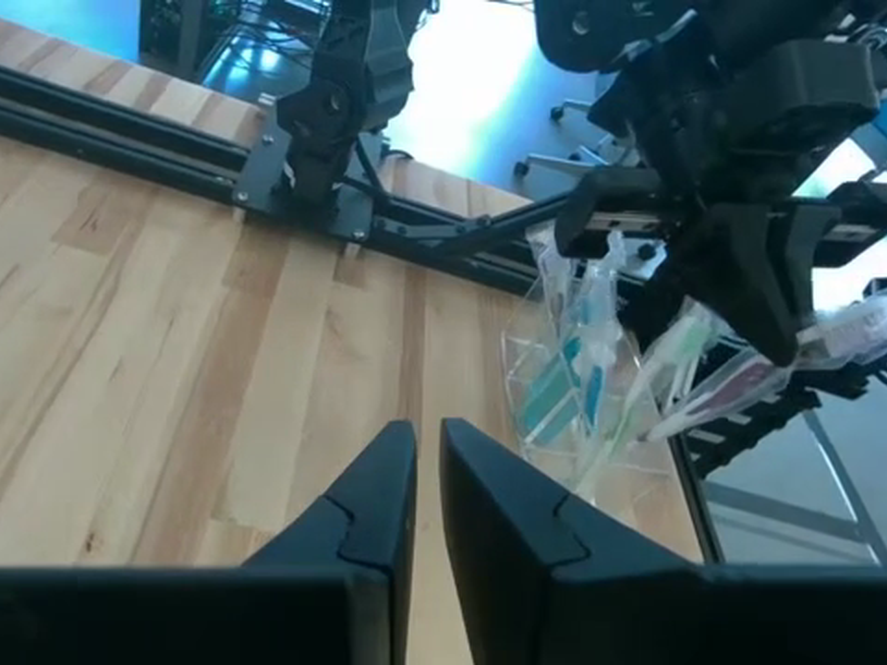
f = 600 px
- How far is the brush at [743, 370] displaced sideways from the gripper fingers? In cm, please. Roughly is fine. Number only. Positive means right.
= +18
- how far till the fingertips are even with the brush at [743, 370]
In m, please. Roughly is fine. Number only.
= 0.19
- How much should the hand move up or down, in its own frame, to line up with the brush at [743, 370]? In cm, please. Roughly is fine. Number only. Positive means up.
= -7
